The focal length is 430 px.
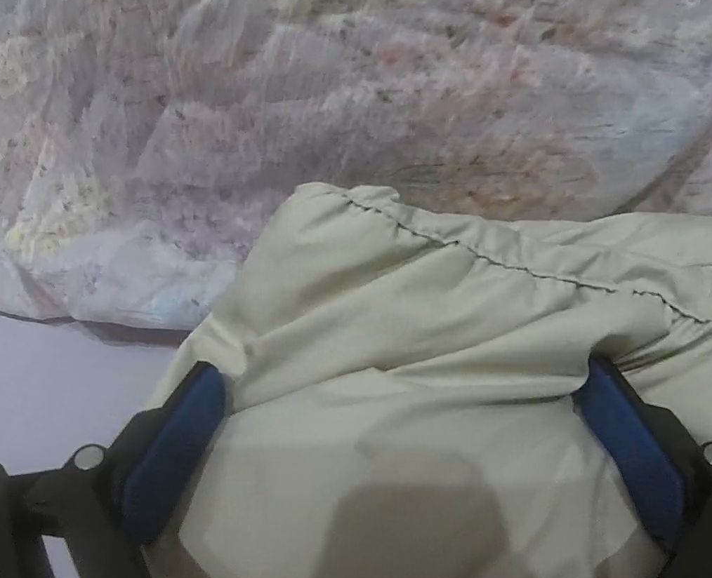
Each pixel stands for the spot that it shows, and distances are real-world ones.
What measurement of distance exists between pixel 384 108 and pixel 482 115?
0.104ft

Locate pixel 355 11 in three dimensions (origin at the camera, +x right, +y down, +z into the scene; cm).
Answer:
(-0.2, -8.5, 11.3)

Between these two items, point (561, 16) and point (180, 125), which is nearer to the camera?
point (561, 16)

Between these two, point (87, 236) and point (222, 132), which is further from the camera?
point (87, 236)

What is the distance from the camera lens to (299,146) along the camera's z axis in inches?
5.61

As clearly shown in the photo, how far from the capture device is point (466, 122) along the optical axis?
0.416 feet

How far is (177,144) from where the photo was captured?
154 mm

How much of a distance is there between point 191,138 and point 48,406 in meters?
0.178

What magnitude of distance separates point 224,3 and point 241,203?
3.06 inches

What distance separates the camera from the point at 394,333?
117 millimetres

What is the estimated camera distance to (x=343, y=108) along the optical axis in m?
0.131

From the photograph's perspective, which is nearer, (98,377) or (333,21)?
(333,21)

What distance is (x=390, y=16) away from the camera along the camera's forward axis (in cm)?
11.3

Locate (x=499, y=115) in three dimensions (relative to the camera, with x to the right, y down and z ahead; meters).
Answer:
(0.045, -0.055, 0.124)

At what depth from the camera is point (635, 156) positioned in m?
0.120

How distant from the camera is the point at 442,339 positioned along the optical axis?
11.7 centimetres

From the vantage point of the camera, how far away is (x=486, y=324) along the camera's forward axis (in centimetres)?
11.5

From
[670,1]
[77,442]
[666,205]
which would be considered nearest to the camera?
[670,1]

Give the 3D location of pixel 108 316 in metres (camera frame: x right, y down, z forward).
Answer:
(-0.125, 0.017, 0.193)

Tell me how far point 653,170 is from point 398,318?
104 millimetres

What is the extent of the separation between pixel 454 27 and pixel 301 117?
5.8 centimetres

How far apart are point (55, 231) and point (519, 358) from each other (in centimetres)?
22.2

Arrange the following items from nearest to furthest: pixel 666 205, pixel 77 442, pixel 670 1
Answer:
pixel 670 1
pixel 666 205
pixel 77 442
